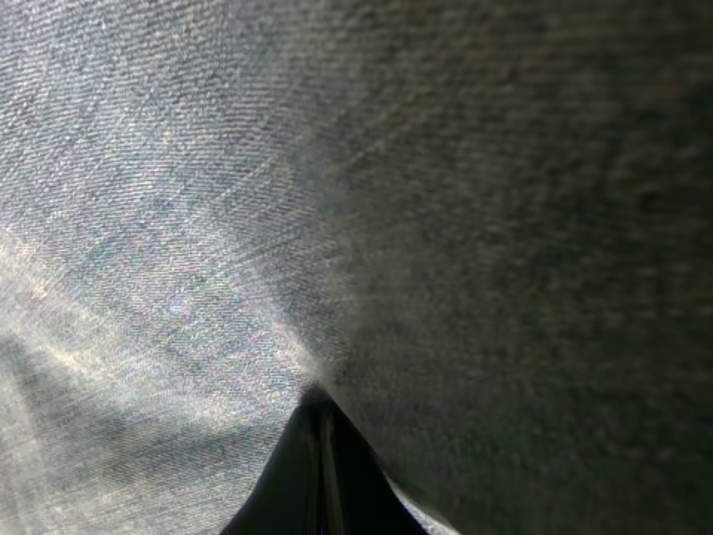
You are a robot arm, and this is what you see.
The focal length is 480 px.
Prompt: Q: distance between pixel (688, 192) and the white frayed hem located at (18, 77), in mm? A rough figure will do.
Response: no white frayed hem visible

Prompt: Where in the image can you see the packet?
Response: packet not visible

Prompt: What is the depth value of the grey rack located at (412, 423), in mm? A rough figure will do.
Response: can't see any grey rack

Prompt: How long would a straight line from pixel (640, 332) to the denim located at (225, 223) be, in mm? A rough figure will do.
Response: 68

